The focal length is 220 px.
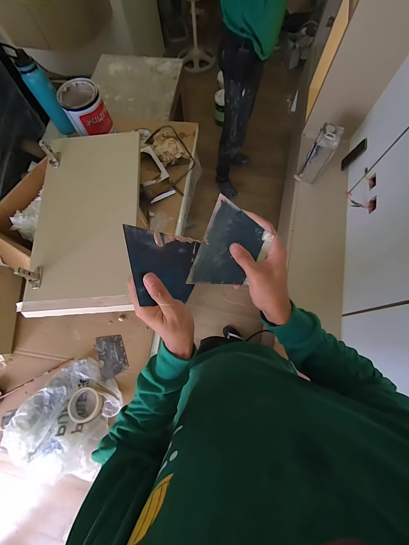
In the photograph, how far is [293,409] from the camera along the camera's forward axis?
0.905 ft

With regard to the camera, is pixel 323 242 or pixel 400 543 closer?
pixel 400 543

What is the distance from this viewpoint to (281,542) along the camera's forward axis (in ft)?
0.552

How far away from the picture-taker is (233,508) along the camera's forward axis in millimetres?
198

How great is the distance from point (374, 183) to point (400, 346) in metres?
0.781

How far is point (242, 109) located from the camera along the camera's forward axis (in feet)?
4.057

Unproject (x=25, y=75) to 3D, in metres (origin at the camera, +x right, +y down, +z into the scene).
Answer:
(-0.703, -0.773, 0.859)

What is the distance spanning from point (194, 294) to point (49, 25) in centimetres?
205.5

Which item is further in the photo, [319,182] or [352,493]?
[319,182]

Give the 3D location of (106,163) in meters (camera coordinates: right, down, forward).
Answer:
(-0.361, -0.401, 0.803)

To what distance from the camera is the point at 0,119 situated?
86.0 centimetres

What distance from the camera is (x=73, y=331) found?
0.781 m

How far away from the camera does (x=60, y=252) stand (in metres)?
0.713

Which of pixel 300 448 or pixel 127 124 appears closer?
pixel 300 448

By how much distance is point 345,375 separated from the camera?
0.341 metres

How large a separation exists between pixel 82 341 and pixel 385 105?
5.685 feet

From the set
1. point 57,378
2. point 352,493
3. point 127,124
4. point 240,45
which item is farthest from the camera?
point 127,124

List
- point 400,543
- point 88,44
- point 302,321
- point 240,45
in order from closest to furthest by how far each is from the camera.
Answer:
point 400,543 < point 302,321 < point 240,45 < point 88,44

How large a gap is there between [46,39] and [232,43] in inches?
54.79

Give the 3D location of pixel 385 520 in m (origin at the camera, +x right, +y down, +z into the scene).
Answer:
(0.133, 0.182, 0.161)

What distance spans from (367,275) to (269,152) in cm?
142.3

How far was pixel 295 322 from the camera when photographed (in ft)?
1.091

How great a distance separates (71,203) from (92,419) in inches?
27.59
